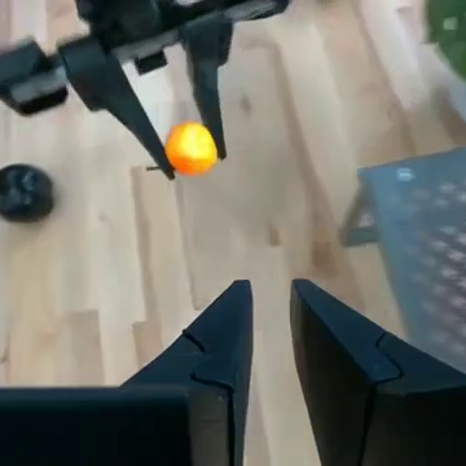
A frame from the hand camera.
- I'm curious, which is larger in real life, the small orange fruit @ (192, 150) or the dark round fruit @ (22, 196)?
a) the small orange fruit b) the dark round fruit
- b
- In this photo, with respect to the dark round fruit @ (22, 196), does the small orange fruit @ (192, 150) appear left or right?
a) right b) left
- a
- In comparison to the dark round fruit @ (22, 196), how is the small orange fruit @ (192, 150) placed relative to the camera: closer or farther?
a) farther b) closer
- b
